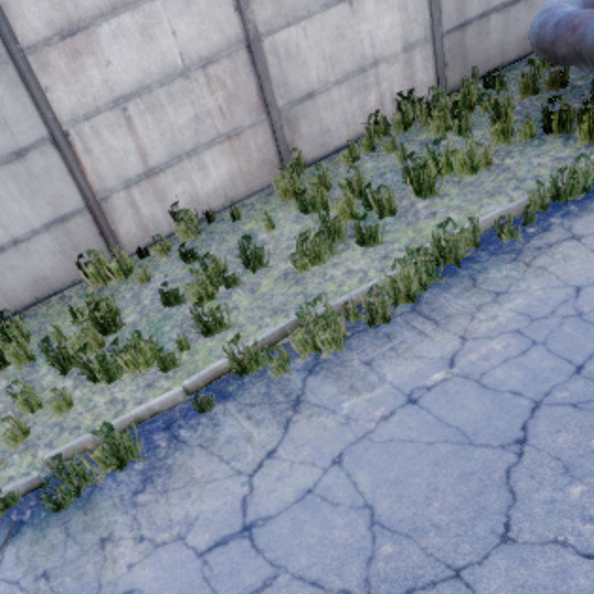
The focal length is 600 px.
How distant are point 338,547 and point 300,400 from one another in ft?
5.40

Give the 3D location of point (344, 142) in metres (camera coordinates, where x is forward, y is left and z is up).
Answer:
(10.13, -0.70, 2.30)

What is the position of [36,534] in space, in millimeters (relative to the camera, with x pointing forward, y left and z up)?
(4818, 2258, -2053)

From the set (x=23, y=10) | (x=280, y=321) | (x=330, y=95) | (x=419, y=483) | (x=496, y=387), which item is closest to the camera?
(x=419, y=483)

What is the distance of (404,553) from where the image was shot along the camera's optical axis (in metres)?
3.85

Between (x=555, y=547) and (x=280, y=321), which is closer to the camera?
(x=555, y=547)

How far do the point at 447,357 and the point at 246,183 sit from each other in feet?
16.9

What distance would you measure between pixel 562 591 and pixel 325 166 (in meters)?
7.46

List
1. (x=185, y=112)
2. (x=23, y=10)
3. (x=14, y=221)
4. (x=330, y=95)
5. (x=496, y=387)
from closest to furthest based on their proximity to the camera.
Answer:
1. (x=496, y=387)
2. (x=23, y=10)
3. (x=14, y=221)
4. (x=185, y=112)
5. (x=330, y=95)

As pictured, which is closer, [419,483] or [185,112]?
[419,483]

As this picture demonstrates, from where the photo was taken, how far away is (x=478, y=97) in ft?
32.3

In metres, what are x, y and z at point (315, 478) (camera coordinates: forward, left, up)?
(4.60, -0.15, -1.44)

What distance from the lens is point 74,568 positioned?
4.41 meters

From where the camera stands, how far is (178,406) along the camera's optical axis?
19.1ft

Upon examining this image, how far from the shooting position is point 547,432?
4431mm

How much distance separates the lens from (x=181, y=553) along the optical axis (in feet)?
14.0

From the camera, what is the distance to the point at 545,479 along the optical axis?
4.09 metres

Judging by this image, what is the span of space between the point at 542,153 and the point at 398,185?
5.76 ft

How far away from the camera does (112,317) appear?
287 inches

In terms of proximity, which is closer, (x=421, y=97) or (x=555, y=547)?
(x=555, y=547)

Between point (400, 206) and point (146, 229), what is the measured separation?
143 inches

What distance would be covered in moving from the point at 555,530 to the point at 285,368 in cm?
278

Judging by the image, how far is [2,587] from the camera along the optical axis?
438cm
